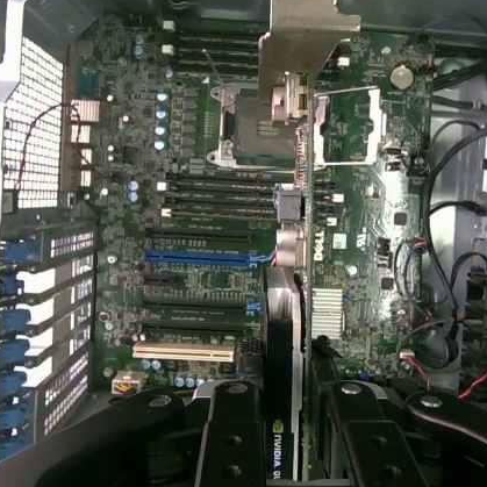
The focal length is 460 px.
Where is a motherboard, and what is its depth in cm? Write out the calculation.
Position in the image: (187, 157)
Endpoints: (88, 202), (419, 219)
Span in the image = sqrt((419 - 88)**2 + (219 - 202)**2) = 331 px
Physical span ~ 28.9 cm
Depth = focal length * physical span / span in the image = 460 * 28.9 / 331 = 40.2 cm
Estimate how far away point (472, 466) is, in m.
0.089
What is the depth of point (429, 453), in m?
0.094
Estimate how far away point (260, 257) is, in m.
0.390
